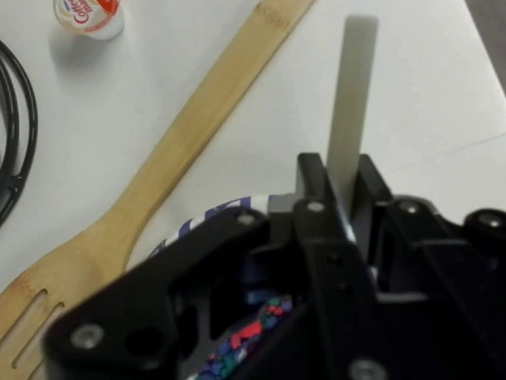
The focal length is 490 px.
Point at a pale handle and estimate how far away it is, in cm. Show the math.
Pixel: (355, 79)
Edges: (332, 113), (365, 117)
Apparent span = √((365 − 332)² + (117 − 113)²) = 33 px
Physical span ≈ 1.0 cm
Distance = focal length × physical span / apparent span = 490 × 1.0 / 33 = 14.8 cm
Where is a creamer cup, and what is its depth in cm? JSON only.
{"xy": [91, 6], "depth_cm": 26.8}
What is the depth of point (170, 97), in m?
0.285
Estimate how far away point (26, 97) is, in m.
0.288
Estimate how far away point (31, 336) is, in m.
0.258
